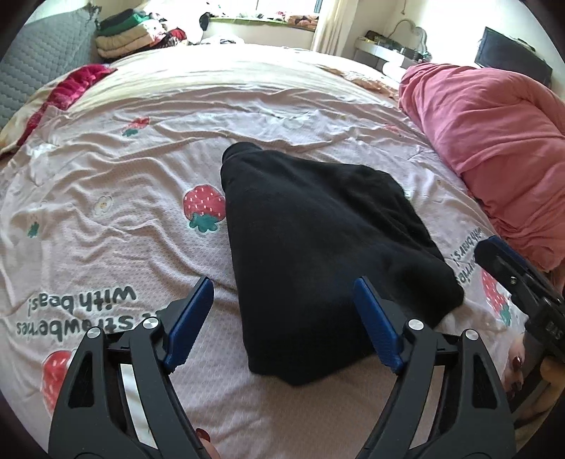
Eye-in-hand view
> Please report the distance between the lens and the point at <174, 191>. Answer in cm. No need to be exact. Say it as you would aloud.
twenty-five centimetres
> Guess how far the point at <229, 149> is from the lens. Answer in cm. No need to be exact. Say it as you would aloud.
twenty-five centimetres
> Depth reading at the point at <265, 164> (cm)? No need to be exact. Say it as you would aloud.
twenty-two centimetres
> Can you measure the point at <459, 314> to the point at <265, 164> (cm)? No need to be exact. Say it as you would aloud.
twenty-nine centimetres
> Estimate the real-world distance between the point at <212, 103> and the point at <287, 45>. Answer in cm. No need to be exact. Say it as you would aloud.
two hundred fifty-three centimetres
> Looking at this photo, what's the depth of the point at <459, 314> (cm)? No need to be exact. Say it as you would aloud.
seventeen centimetres
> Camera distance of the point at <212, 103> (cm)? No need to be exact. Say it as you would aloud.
forty centimetres
